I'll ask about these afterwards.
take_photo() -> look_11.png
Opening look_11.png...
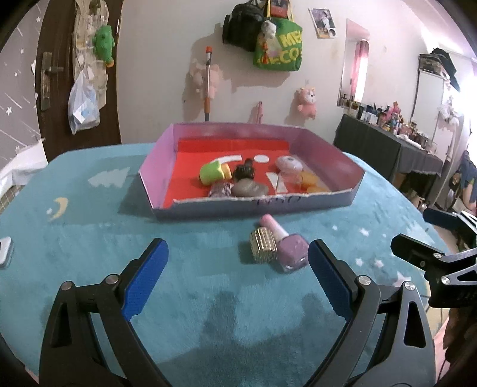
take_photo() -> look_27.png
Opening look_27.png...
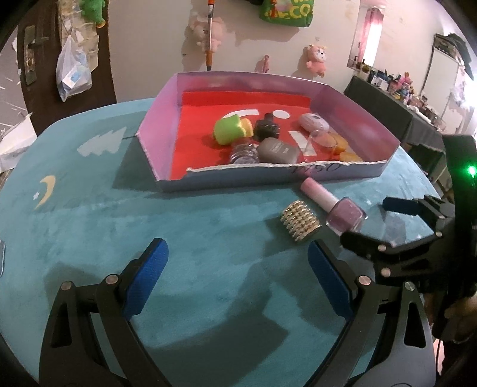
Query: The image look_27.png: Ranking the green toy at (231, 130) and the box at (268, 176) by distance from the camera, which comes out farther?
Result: green toy
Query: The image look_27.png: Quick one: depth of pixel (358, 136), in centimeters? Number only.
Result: 26.7
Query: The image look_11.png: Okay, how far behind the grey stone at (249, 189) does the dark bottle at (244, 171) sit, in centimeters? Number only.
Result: 4.4
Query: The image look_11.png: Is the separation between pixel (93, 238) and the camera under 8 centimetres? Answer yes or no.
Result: no
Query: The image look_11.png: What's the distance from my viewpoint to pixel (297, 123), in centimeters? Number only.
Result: 135.4
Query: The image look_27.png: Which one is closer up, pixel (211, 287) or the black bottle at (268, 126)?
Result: pixel (211, 287)
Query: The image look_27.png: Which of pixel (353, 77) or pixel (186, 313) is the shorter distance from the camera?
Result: pixel (186, 313)
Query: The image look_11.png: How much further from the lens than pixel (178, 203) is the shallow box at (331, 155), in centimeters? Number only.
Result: 13.2
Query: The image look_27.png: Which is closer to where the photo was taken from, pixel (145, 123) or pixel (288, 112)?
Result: pixel (145, 123)
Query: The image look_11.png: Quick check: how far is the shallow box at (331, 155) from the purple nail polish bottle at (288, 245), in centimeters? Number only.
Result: 23.5
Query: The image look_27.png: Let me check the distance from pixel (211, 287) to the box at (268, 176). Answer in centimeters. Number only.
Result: 10.9
